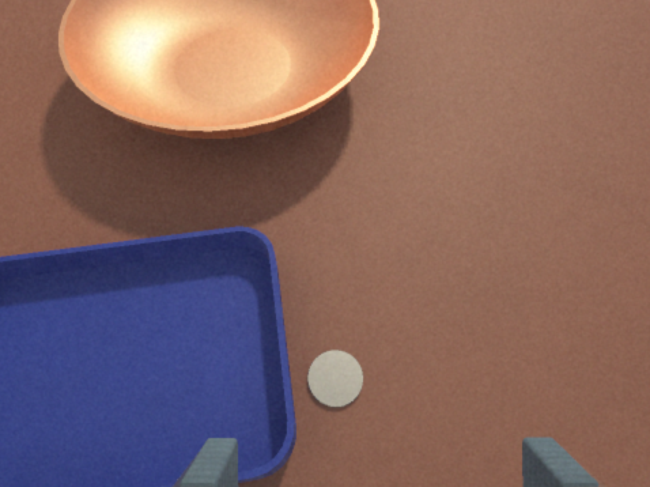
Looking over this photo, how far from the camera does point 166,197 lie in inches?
10.21

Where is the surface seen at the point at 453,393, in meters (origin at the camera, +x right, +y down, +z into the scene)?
(0.059, 0.069, 0.208)

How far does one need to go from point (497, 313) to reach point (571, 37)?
0.238 metres

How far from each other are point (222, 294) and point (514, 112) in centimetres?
22.0

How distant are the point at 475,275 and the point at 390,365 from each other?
67mm

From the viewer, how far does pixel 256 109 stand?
28.8cm

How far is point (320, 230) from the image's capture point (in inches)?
9.82

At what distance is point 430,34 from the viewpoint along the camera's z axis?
1.092 ft

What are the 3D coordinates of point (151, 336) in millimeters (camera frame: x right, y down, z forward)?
(-83, 44, 216)

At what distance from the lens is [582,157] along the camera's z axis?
0.909ft

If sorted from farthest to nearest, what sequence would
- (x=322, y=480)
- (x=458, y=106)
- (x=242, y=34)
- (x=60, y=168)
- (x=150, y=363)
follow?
1. (x=242, y=34)
2. (x=458, y=106)
3. (x=60, y=168)
4. (x=150, y=363)
5. (x=322, y=480)

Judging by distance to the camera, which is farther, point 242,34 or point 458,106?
point 242,34

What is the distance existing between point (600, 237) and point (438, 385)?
12.8 cm

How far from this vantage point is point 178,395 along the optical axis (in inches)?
8.01

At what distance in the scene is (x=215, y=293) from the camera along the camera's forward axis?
8.96 inches

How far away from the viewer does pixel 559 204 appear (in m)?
0.259

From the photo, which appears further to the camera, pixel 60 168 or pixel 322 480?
pixel 60 168
